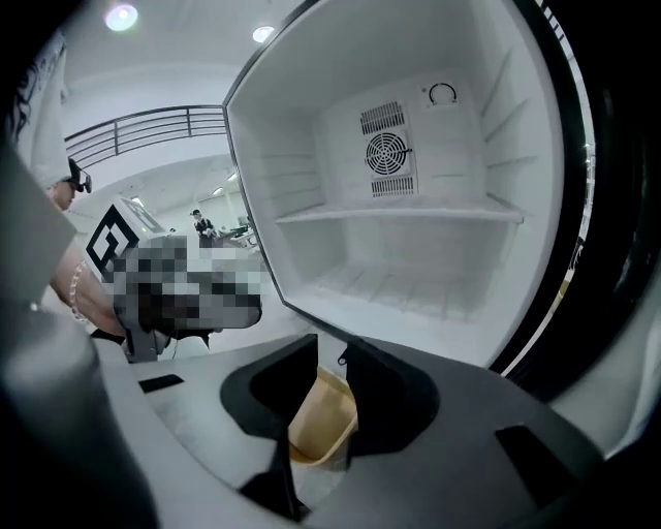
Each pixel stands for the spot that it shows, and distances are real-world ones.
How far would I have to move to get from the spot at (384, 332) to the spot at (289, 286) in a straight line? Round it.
Somewhere around 9 in.

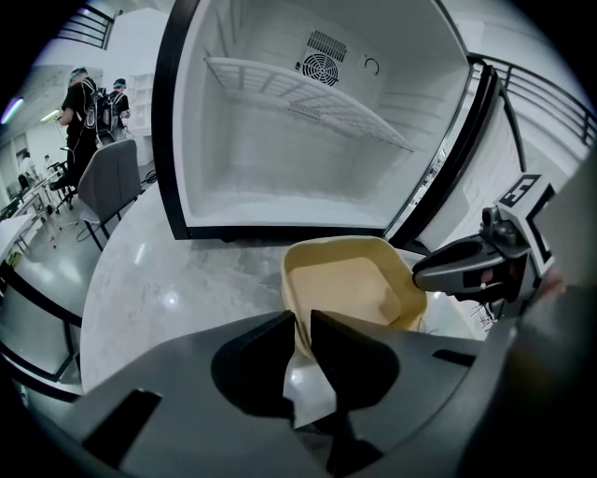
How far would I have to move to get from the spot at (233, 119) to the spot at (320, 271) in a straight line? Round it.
Somewhere around 13 in.

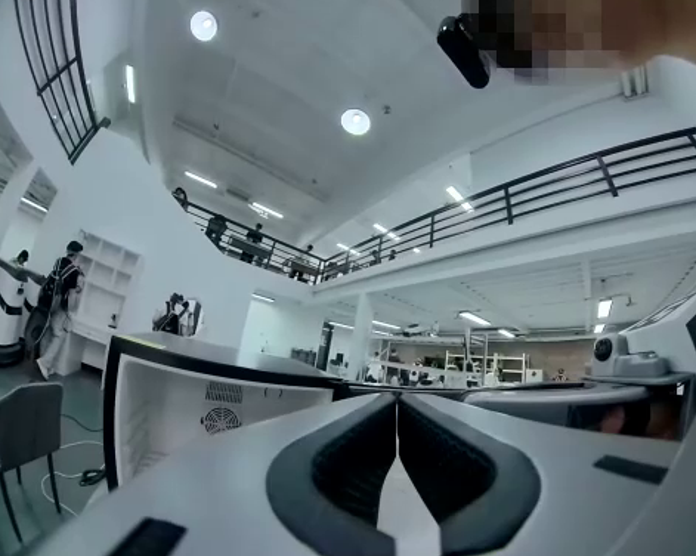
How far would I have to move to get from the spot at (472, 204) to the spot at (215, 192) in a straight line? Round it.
Somewhere around 268 in.

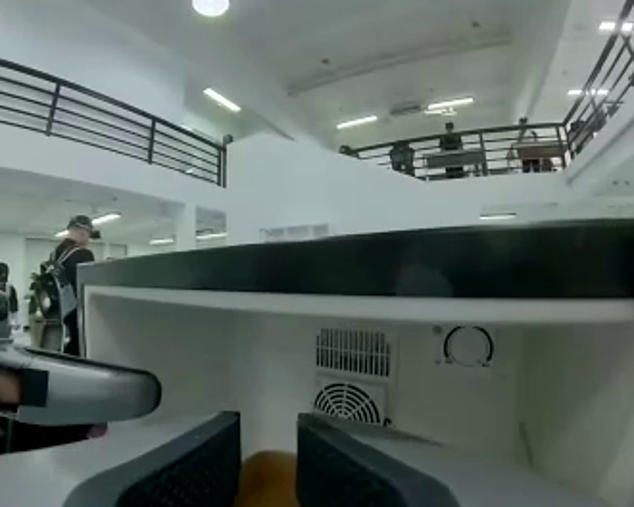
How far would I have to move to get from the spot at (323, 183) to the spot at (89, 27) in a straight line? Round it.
Somewhere around 164 in.

